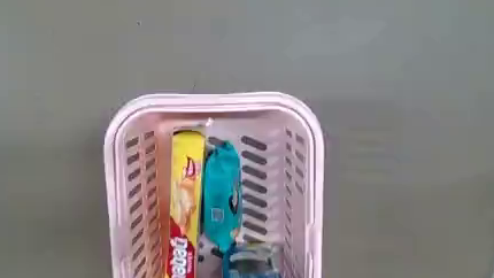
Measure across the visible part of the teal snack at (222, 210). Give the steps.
Actual size ≈ 12.8 cm
Edge pixels: (222, 144), (222, 252)
Size in the image = 252 − 144 = 108 px
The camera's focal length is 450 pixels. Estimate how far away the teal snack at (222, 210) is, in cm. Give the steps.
Distance from the camera = focal length × actual size / size in the image = 450 × 12.8 / 108 = 53.3 cm
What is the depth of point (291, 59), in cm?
53.1
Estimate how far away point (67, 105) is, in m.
0.55
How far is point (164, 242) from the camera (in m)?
0.57
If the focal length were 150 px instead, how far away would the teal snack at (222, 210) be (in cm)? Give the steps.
Distance from the camera = focal length × actual size / size in the image = 150 × 12.8 / 108 = 17.8 cm
